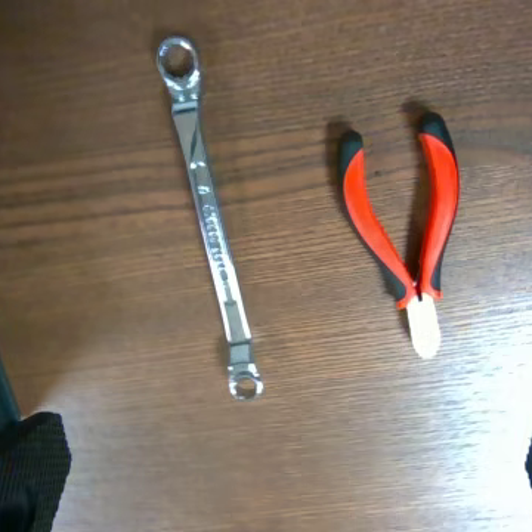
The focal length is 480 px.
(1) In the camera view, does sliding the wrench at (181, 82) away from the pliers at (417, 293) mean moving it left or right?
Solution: left
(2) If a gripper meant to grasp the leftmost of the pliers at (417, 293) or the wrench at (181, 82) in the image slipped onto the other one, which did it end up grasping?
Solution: the pliers
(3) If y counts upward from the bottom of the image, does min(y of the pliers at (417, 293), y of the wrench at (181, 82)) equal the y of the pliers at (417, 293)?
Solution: yes
